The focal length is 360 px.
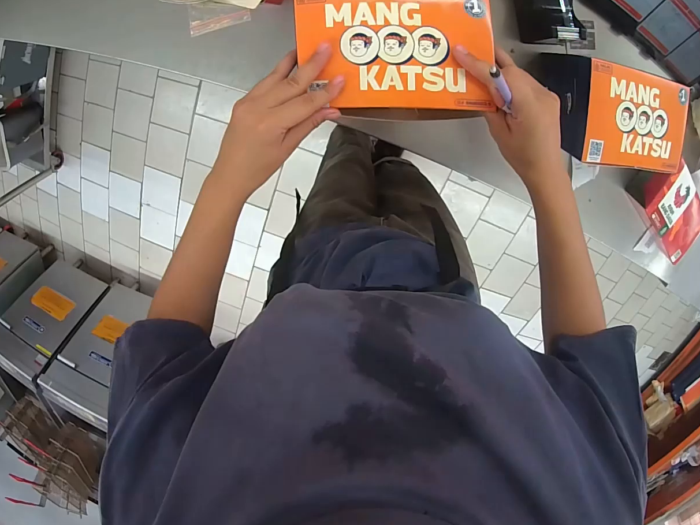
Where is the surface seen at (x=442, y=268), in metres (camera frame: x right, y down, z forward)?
(0.121, 0.009, 0.456)

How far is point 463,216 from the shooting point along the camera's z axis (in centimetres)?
139.9

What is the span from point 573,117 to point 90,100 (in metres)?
1.741

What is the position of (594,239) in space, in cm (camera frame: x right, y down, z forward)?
(40.7, -2.6, 48.9)

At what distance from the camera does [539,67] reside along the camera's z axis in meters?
0.349

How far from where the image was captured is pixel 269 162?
0.293 meters

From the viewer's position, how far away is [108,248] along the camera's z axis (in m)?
1.651

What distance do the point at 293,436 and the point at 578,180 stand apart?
48.7 centimetres

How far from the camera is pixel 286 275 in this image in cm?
54.8

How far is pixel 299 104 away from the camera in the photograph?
0.856 feet

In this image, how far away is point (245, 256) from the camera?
5.311 feet

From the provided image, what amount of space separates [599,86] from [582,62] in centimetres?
3.2

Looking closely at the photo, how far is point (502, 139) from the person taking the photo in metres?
0.274

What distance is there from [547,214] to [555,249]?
0.128ft

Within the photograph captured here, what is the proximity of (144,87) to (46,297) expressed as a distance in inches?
46.03

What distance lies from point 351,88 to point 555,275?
10.58 inches

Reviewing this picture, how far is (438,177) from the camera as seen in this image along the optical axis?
4.410 ft

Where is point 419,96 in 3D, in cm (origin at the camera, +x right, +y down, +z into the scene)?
(6.0, -13.7, 26.9)
